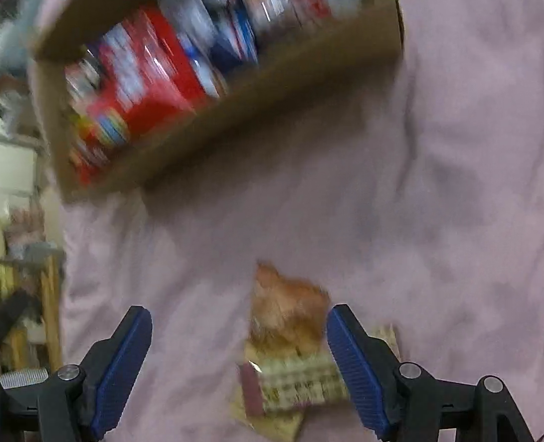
Which of the two, the spot at pixel (409, 311) or the spot at pixel (347, 301), is further from the camera?

the spot at pixel (347, 301)

Report the depth value at the spot at pixel (290, 324). No need to be exact. Don't use digits.

seventeen centimetres

So how far is the spot at pixel (409, 311) from the spot at pixel (347, 301)? No need to be exact. Don't use digits.

four centimetres

The spot at pixel (340, 291) and the spot at pixel (398, 106): distance? No need to be exact. Don't use digits.

twelve centimetres

The spot at pixel (358, 91) is how far from the spot at pixel (290, 324)? No need to be exact. Don't use digits.

fifteen centimetres

Depth reading at the spot at pixel (46, 182)? No need to be exact. Don't use digits.

one hundred ninety-five centimetres

